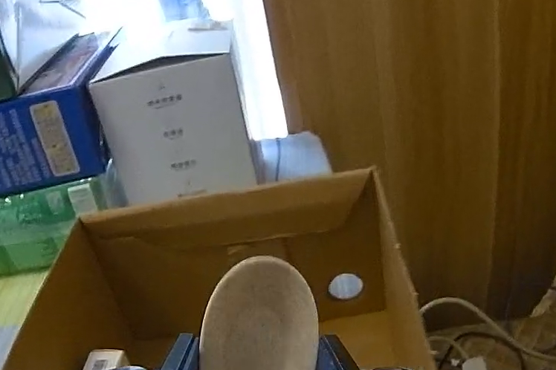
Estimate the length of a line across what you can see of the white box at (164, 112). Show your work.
Physical size ≈ 12.6 cm
Endpoints: (102, 124), (240, 99)
Size in pixels = √((240 − 102)² + (124 − 99)²) = 140 px
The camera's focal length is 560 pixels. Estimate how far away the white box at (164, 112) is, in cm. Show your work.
Depth = focal length × physical size ÷ size in pixels = 560 × 12.6 ÷ 140 = 50.4 cm
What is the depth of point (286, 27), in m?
0.621
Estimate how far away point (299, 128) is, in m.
0.685
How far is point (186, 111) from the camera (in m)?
0.480
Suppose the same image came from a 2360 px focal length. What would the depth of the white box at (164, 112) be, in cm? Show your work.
Depth = focal length × physical size ÷ size in pixels = 2360 × 12.6 ÷ 140 = 212.4 cm
